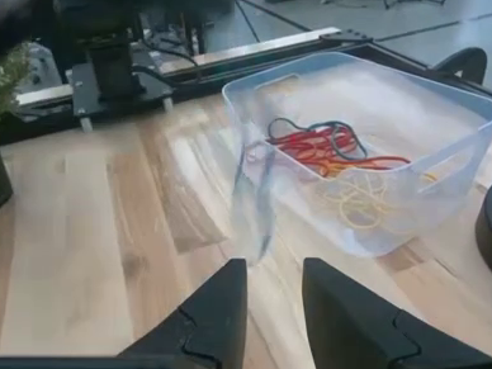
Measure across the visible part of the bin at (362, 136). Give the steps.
Actual size: about 22.2 cm
Opposite edges: (236, 160), (488, 146)
Size in the image = sqrt((488 - 236)^2 + (160 - 146)^2) = 252 px
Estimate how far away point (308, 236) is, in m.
0.326
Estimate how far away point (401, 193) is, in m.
0.261
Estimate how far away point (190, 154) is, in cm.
44.5
